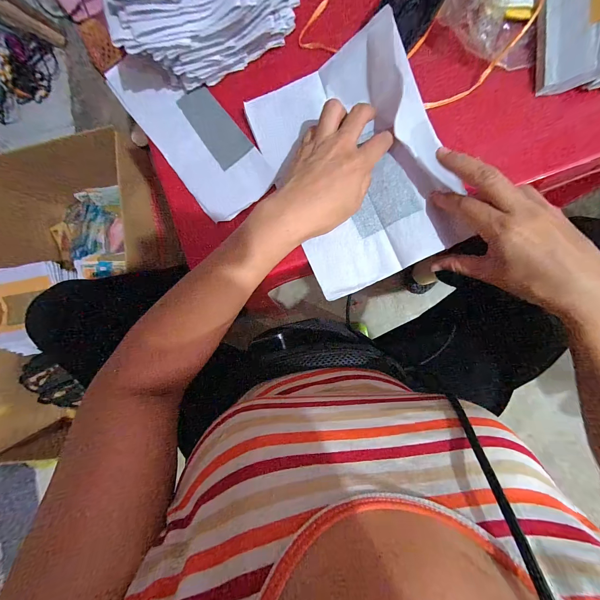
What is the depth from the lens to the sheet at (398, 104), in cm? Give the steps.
Edges: (347, 40), (439, 252)
Actual size parallel to the image plane ≈ 23.4 cm
Size in the image = √((439 − 347)² + (252 − 40)²) = 231 px
Focal length ≈ 280 px
Distance from the camera = focal length × actual size ÷ size in the image = 280 × 23.4 ÷ 231 = 28.4 cm
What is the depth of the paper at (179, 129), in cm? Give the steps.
Edges: (130, 56), (248, 207)
Actual size parallel to the image plane ≈ 22.1 cm
Size in the image = √((248 − 130)² + (207 − 56)²) = 192 px
Distance from the camera = focal length × actual size ÷ size in the image = 280 × 22.1 ÷ 192 = 32.2 cm
